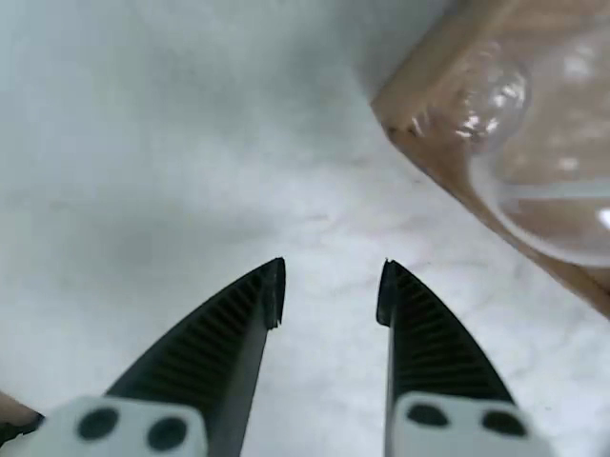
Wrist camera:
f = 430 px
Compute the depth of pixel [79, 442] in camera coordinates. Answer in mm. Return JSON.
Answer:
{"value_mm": 68}
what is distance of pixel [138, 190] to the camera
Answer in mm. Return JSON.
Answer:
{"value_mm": 165}
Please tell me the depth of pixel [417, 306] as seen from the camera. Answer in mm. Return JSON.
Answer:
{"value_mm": 114}
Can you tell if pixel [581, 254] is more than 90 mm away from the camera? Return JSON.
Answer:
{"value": true}
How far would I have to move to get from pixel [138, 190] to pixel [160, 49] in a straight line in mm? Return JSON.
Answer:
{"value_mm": 52}
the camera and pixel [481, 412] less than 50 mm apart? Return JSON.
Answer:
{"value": false}
